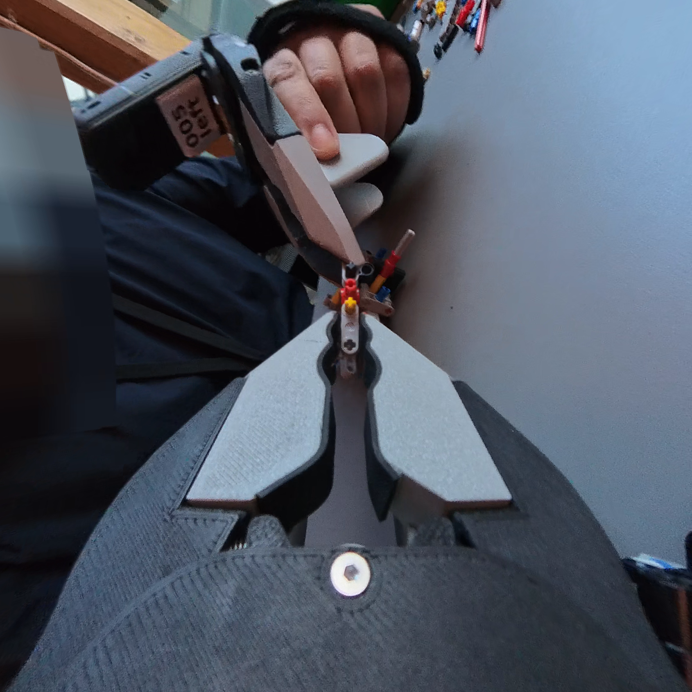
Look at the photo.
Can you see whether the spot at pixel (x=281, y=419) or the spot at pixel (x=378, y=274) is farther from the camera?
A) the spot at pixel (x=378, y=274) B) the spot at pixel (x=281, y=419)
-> A
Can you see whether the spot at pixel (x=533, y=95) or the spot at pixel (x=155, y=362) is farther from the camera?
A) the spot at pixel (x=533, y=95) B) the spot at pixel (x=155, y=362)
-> B
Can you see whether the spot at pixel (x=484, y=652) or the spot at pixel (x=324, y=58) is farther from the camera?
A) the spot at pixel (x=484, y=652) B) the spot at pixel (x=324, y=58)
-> B
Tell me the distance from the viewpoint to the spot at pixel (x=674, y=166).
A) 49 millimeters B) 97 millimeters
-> B
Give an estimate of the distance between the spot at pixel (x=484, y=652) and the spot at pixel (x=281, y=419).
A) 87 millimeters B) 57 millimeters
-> B
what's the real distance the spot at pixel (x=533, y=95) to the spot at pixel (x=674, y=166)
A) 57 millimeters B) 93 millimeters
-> B
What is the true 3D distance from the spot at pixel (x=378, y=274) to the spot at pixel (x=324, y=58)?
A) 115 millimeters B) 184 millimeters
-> A
